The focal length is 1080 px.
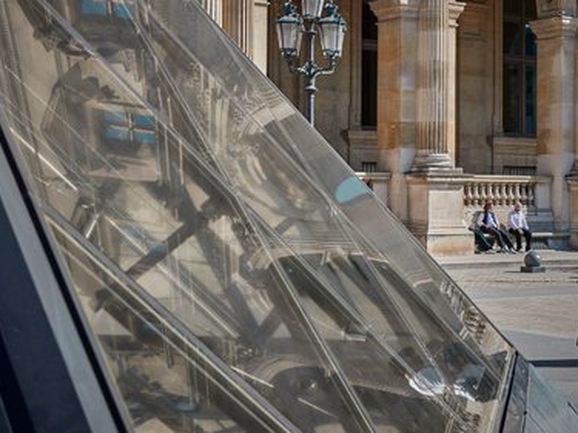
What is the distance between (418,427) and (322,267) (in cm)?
58

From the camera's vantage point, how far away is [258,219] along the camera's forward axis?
2.38 m

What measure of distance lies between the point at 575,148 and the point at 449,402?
22.1m

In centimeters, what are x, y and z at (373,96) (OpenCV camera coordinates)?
(210, -298, 2667)

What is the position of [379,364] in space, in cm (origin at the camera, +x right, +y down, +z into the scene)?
(20, 33, 241)

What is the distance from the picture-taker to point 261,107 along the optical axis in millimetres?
3187

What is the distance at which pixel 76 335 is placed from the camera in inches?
42.1

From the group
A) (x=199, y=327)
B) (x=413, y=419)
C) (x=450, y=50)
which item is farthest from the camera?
(x=450, y=50)

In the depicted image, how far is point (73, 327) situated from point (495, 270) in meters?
19.0

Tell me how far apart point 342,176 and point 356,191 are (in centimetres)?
9

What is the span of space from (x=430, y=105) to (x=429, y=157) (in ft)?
3.60

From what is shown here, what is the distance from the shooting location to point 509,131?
28.6 metres

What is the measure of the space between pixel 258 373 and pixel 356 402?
35 centimetres

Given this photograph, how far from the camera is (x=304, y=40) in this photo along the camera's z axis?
2558cm

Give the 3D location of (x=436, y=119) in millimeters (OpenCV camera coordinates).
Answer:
(2994, -1965, 21704)

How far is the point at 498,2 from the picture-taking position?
2805 cm

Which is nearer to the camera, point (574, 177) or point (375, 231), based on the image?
point (375, 231)

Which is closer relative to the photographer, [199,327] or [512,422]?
[199,327]

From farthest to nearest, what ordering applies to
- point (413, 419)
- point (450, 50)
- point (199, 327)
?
point (450, 50) > point (413, 419) > point (199, 327)

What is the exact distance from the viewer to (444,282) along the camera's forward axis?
163 inches

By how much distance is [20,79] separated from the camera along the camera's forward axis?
159 cm

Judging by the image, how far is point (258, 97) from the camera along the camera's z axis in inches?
127

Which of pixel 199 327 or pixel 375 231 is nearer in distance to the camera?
pixel 199 327
